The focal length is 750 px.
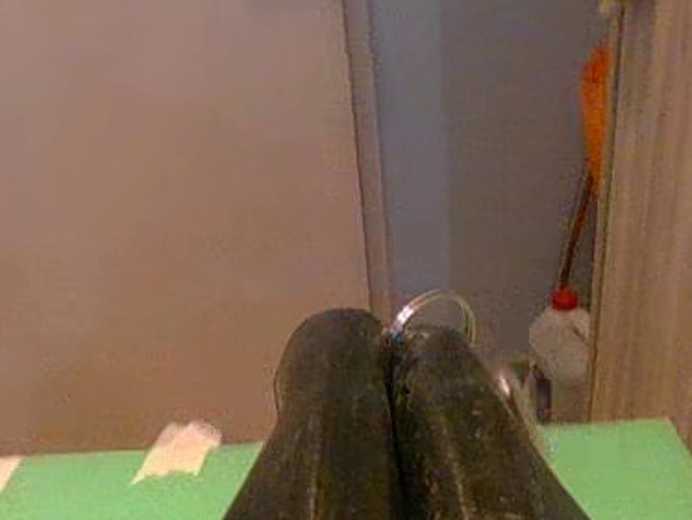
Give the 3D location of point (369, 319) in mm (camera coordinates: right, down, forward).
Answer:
(3, 8, 97)

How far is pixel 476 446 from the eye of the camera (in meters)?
0.067

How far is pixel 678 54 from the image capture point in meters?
0.672

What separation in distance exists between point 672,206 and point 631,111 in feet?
0.389

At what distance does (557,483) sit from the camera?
0.067 meters

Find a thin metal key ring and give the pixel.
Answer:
(432, 308)

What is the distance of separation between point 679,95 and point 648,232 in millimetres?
144

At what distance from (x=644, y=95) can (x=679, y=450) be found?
1.289 feet

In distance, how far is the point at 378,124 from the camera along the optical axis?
1.038 m

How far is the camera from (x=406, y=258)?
112.2 cm

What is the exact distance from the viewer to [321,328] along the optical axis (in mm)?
94

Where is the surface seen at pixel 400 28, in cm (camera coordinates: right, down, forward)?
(7.0, -30.0, 99.4)

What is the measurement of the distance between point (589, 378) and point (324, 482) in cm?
93.8

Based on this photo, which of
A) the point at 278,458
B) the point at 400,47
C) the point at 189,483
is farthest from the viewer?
the point at 400,47

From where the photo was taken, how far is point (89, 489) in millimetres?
501

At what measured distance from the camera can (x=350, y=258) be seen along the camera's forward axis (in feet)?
3.643

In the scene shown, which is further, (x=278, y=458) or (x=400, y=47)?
(x=400, y=47)
